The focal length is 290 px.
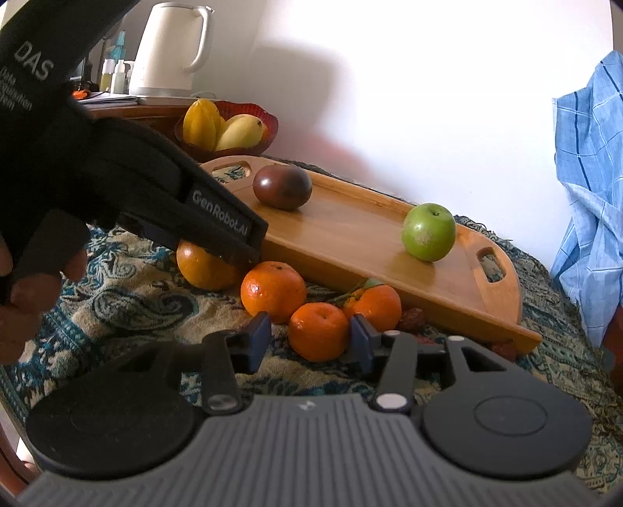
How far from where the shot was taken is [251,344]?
95 millimetres

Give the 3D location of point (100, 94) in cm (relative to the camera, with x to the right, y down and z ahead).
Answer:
(-52.4, -38.9, 51.4)

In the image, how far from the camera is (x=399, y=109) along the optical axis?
0.62 metres

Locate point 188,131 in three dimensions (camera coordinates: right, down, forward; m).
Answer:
(-0.227, -0.222, 0.489)

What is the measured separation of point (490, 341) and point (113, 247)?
31.6 cm

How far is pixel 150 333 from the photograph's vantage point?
155mm

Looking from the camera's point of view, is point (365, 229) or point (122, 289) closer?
point (122, 289)

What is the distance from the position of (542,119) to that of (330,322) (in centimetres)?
73.1

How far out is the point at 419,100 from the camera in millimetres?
594

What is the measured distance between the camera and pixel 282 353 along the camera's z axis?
0.538 ft

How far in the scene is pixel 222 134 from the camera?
0.50m

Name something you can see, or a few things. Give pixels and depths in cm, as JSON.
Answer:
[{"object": "white kettle", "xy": [168, 47], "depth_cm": 48.0}, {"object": "small mandarin", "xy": [318, 332], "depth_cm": 15.0}]

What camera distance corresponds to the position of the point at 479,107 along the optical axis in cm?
54.3

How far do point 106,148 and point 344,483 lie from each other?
0.10 metres

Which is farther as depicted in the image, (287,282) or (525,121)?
(525,121)

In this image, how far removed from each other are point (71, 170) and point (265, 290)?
0.12m

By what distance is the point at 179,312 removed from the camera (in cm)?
17.3

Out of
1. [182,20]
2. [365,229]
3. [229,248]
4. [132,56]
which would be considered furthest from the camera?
[132,56]
